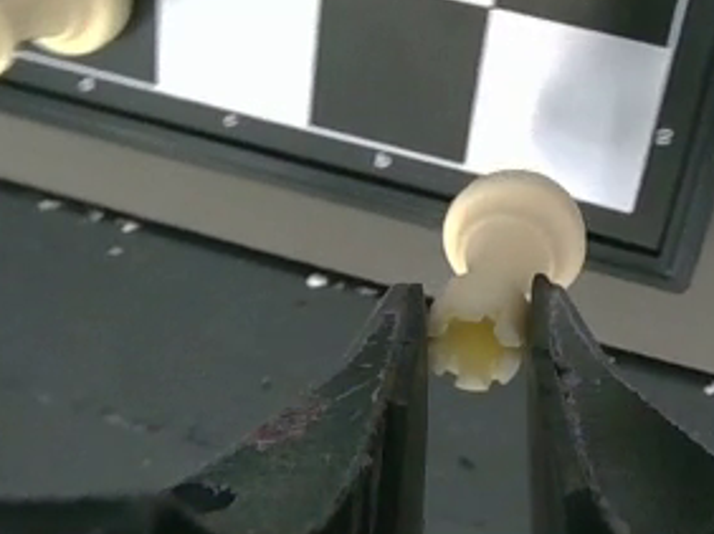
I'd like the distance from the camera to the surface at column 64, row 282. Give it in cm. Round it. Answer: Approximately 29 cm
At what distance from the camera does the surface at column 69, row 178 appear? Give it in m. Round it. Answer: Approximately 0.27 m
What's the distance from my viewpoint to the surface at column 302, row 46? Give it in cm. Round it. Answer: Approximately 21 cm
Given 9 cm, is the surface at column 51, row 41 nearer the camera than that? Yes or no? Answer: No
